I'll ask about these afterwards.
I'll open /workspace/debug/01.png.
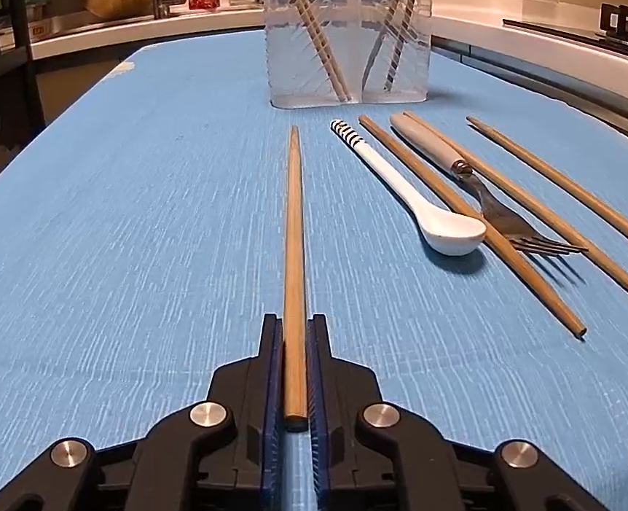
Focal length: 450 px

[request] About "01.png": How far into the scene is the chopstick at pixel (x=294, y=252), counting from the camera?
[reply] 176 mm
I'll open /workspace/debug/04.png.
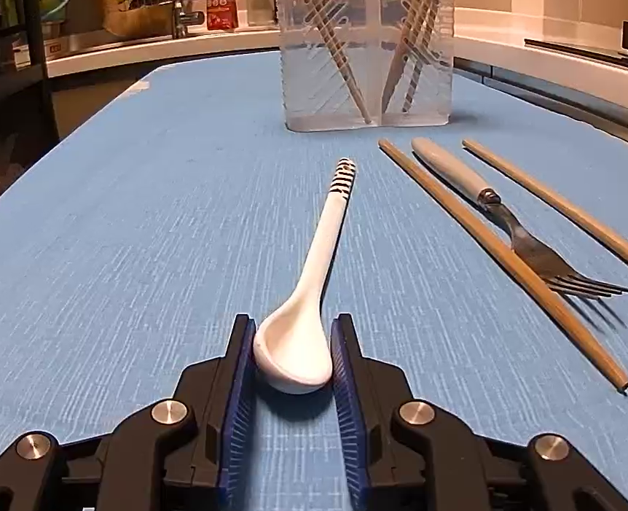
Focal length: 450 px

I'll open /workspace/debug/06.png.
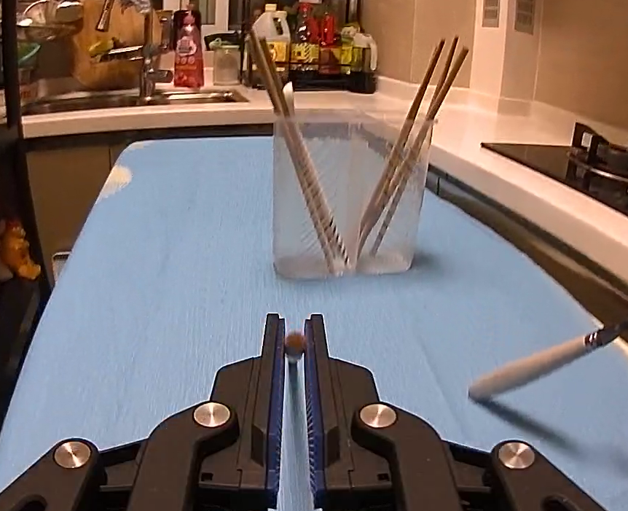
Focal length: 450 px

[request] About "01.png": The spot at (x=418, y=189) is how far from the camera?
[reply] 223 mm
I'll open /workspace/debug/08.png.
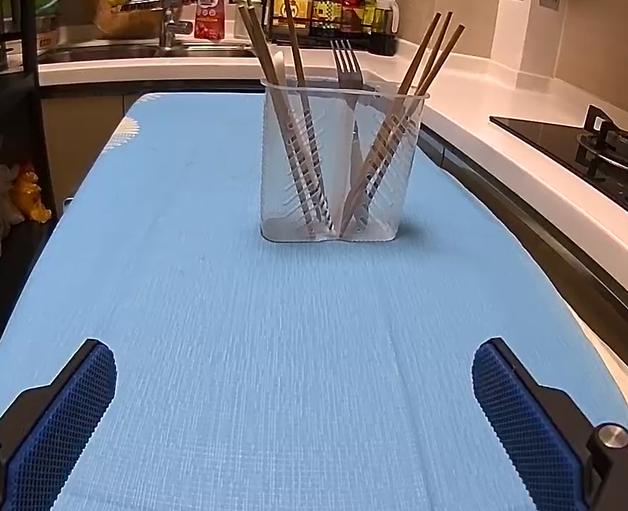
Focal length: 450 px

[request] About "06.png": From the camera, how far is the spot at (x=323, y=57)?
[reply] 1397 mm
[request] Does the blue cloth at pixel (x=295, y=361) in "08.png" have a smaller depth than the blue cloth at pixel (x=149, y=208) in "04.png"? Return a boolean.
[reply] false
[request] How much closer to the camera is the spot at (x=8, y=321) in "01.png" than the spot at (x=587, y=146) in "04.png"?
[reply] 166 mm
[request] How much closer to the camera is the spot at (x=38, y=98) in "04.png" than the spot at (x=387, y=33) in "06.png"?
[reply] 459 mm
